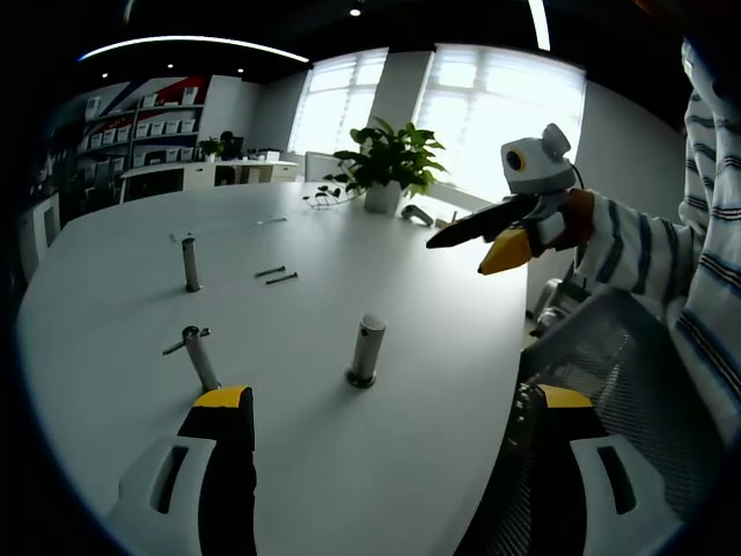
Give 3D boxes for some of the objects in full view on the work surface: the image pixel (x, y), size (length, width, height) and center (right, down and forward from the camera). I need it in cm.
metal cylindrical pin: [361, 373], [2.3, 1.5, 6.6], [-0.4, 6.4, 19.2] cm

